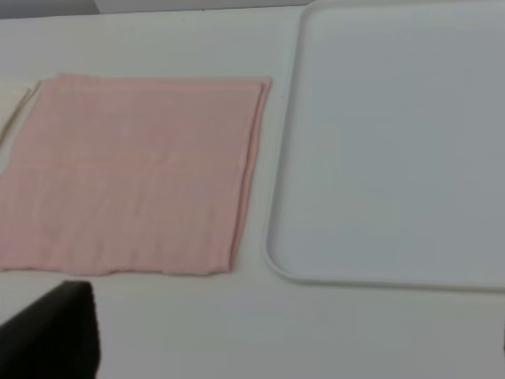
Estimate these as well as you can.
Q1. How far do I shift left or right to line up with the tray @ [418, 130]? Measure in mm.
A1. 136 mm right

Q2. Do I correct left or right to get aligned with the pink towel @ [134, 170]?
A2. Left

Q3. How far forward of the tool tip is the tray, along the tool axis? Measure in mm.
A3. 388 mm

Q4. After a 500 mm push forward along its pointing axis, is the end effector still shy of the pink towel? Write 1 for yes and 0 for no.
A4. 0

